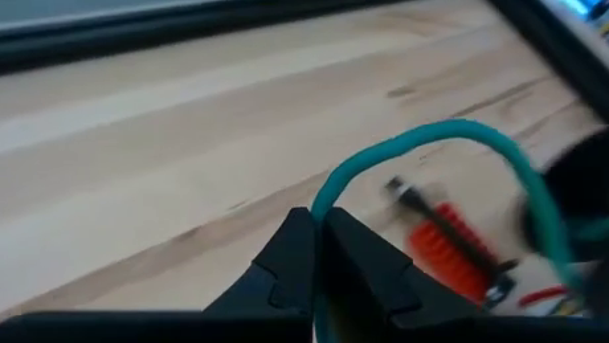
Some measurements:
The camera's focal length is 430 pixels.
camera depth of the spot at pixel <144, 297> (centimeters): 22.6
the spot at pixel <129, 152> depth (from camera) (centimeters): 26.2
d(the spot at pixel <432, 183>, the spot at pixel <540, 295>) (centimeters): 11.3
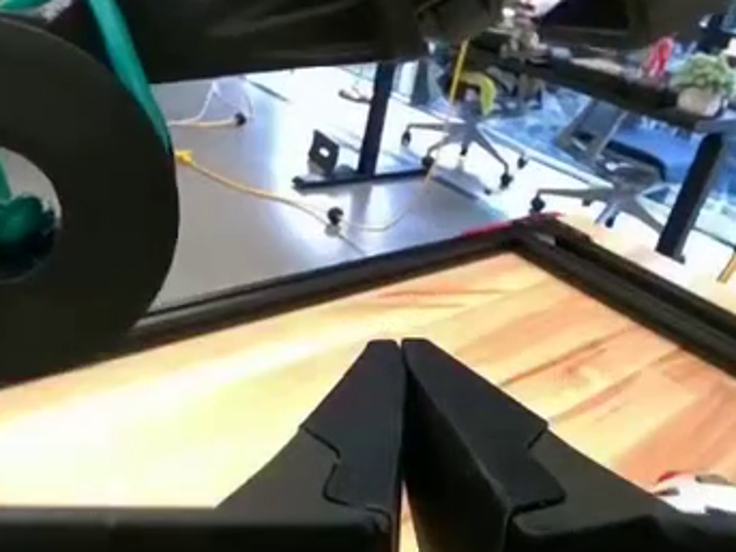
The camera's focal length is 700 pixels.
camera depth of the spot at pixel <509, 424> (centimeters): 7.5
the spot at pixel <432, 269> depth (from camera) (centimeters): 65.7
d(the spot at pixel <434, 132>, the spot at pixel <432, 269>) (centimeters): 318.4
